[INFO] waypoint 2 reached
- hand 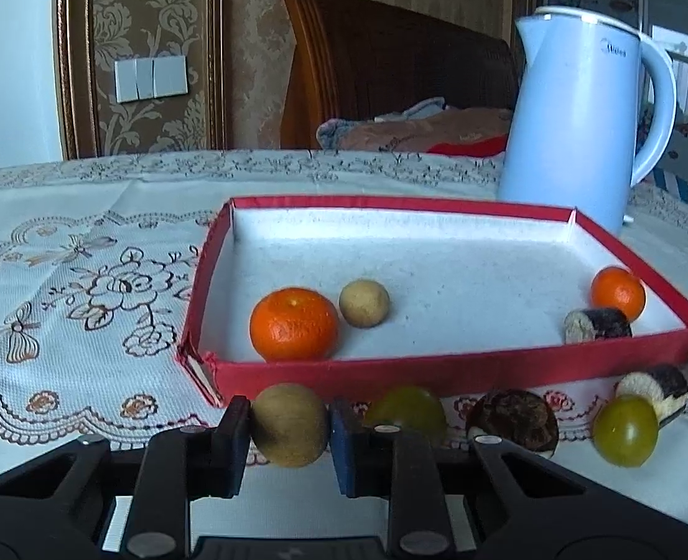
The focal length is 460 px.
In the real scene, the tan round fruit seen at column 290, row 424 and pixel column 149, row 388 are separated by 10 centimeters, point to point.
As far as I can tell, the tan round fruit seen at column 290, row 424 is 14 centimeters from the camera.
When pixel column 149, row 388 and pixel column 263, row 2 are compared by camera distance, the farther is pixel column 263, row 2.
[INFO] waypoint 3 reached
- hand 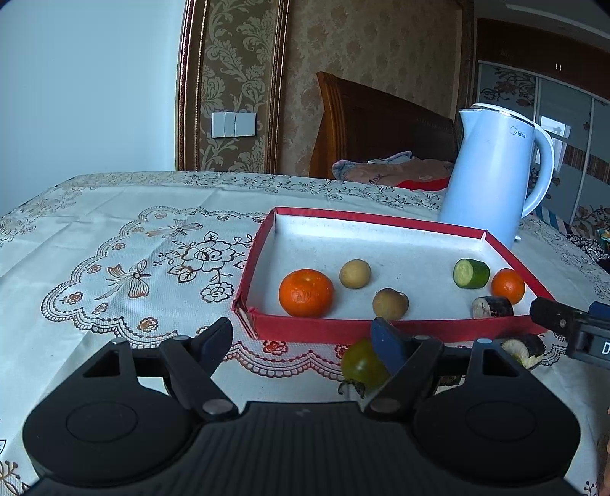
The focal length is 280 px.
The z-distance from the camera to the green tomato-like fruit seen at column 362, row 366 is 16 centimeters.
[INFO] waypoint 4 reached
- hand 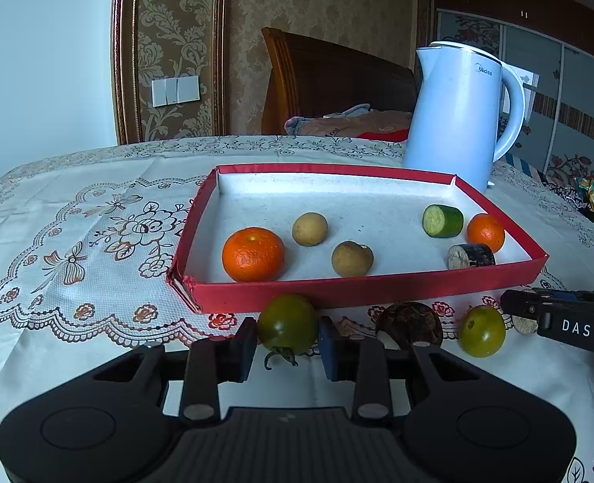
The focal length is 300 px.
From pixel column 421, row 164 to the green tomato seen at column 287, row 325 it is 36 centimeters.
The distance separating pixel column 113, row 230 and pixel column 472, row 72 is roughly 48 centimeters.
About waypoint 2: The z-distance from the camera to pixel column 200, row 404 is 20 centimeters.
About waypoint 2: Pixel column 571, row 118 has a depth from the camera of 39 centimeters.
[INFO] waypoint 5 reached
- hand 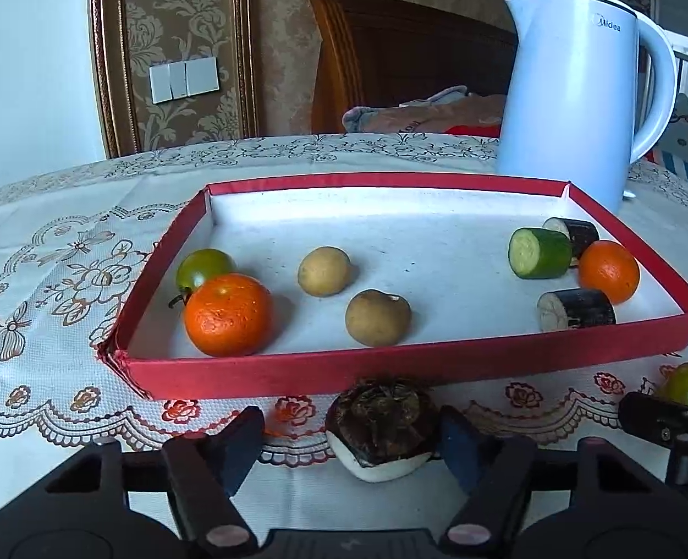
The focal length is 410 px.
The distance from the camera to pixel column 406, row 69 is 127 centimeters.
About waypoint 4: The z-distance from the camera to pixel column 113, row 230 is 26 centimeters.
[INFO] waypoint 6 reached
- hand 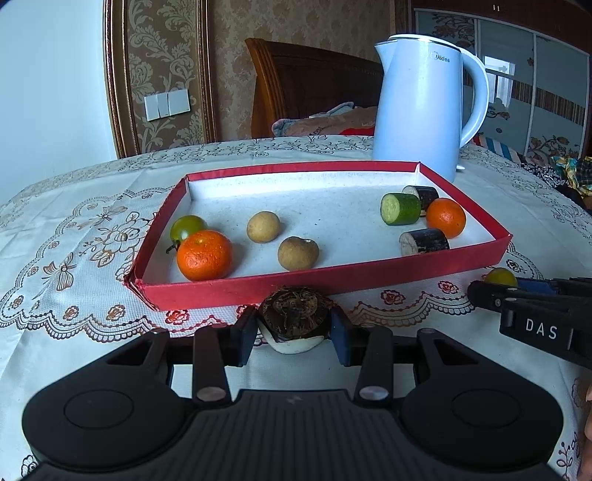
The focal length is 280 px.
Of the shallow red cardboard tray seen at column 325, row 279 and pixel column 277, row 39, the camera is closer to the shallow red cardboard tray seen at column 325, row 279.
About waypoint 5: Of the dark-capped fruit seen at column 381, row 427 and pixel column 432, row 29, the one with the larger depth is pixel column 432, row 29.
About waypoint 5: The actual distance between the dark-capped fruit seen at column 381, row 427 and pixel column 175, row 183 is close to 39 centimeters.
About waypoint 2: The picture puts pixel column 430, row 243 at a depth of 37 centimeters.
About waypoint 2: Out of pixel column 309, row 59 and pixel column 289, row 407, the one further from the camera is pixel column 309, row 59.
